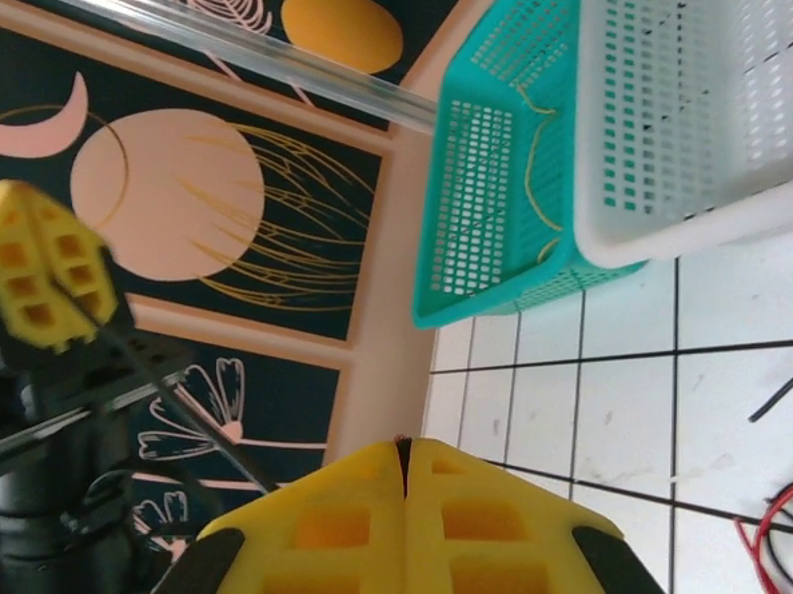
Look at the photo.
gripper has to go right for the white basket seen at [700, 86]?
Yes

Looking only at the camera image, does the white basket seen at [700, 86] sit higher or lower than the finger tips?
Higher

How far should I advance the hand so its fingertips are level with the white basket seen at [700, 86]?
Approx. 0.334 m

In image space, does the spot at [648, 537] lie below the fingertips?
Yes

